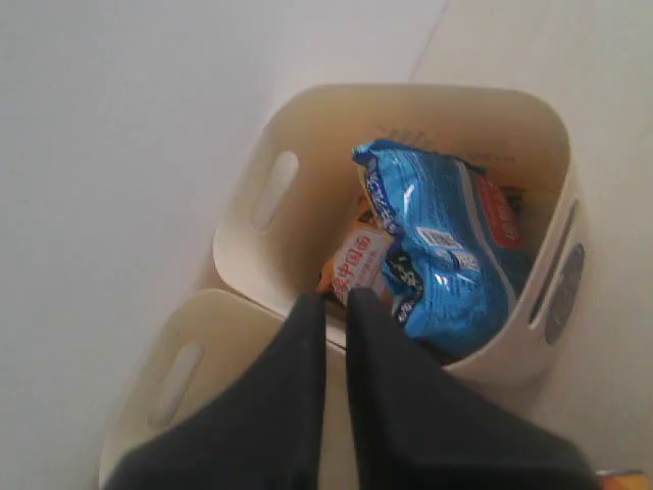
- lens-to-spot at (124, 332) distance: 38.6 centimeters.
- the spot at (178, 329) camera distance: 40.4 centimeters.
- distance camera to the spot at (239, 206): 43.2 centimeters.
- the spot at (109, 298) z-depth: 37.1 centimeters.
